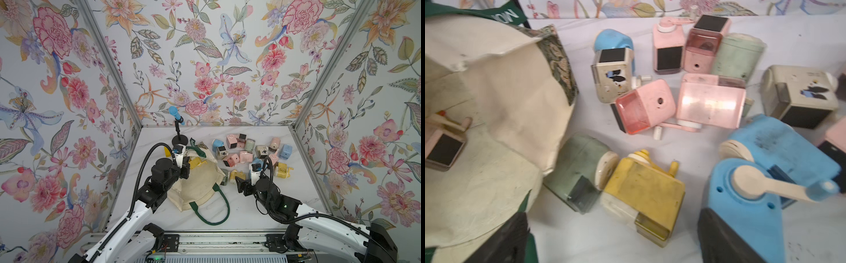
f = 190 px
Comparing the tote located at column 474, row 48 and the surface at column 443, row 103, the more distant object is the surface at column 443, row 103.
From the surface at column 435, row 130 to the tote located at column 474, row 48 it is 237 mm.
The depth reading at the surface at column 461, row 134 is 338 mm.
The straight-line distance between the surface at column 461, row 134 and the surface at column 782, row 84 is 541 mm.
